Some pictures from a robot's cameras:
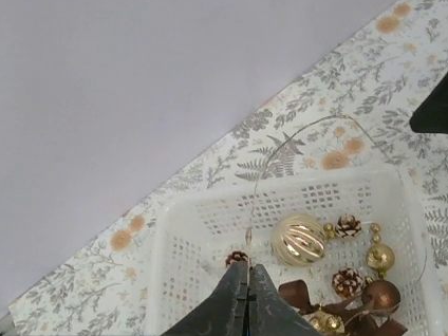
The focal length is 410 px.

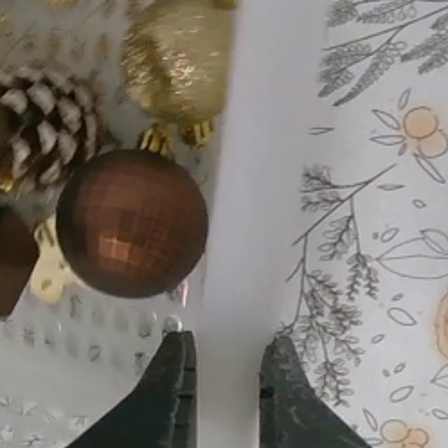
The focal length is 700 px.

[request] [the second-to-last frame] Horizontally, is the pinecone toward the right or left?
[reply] right
